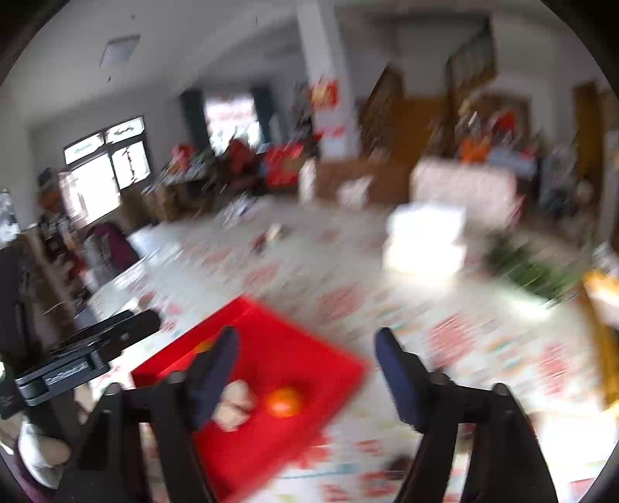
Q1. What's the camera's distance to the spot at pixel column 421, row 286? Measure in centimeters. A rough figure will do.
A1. approximately 37 centimeters

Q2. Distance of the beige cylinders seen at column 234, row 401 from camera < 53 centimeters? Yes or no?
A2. yes

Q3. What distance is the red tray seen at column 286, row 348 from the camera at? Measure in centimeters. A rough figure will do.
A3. approximately 31 centimeters

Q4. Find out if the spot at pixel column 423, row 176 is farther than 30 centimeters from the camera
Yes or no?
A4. yes

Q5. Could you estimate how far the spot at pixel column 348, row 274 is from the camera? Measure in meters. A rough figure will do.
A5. approximately 0.44 meters

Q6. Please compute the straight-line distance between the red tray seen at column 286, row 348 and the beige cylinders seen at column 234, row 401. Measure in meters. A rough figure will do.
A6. approximately 0.11 meters

